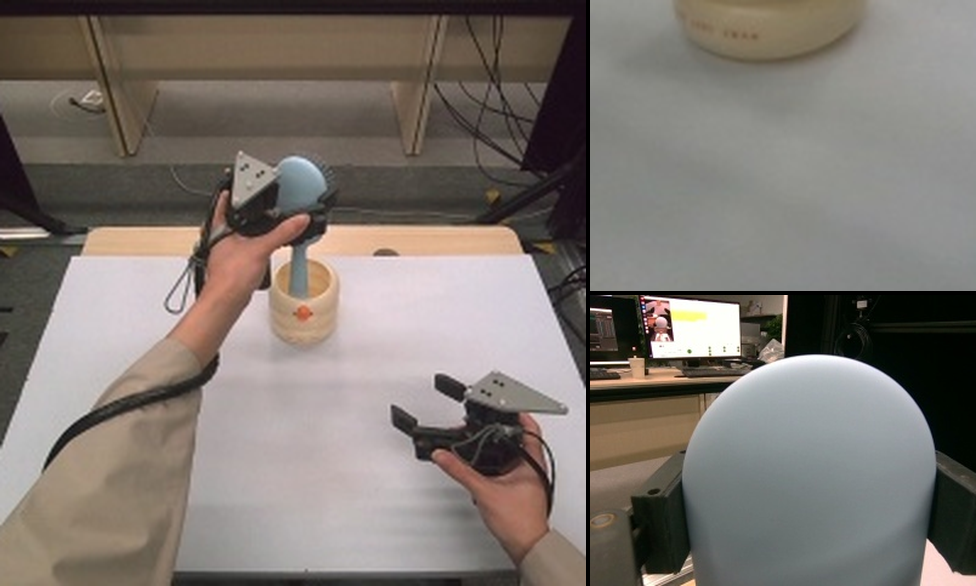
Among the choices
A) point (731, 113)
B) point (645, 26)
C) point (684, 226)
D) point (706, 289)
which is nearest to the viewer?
point (706, 289)

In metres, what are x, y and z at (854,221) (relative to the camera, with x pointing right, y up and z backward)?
(0.025, -0.027, -0.223)

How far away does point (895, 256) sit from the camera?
21.1 centimetres

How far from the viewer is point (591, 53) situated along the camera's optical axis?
0.31 meters

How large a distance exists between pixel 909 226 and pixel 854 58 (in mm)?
107

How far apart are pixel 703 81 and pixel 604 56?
6.3 centimetres

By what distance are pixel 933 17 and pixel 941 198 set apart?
129 mm

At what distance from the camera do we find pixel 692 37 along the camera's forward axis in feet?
1.00

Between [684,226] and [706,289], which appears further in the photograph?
[684,226]

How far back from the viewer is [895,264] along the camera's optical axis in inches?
8.19

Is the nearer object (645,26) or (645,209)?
(645,209)

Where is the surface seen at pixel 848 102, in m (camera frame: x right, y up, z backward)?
(0.029, 0.019, -0.274)

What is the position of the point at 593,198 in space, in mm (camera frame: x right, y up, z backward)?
(-77, -22, -234)

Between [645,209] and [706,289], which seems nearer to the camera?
[706,289]

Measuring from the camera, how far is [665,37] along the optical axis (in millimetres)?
323

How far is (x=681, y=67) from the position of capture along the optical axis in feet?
0.99

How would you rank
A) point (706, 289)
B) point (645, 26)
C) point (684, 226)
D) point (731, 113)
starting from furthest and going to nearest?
1. point (645, 26)
2. point (731, 113)
3. point (684, 226)
4. point (706, 289)

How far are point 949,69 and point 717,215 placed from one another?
0.14 m

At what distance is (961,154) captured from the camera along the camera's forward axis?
247mm

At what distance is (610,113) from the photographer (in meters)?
0.27

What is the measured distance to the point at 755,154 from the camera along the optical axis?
9.86 inches

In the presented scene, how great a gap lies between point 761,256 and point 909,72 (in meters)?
0.12

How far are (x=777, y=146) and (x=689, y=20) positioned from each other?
88mm
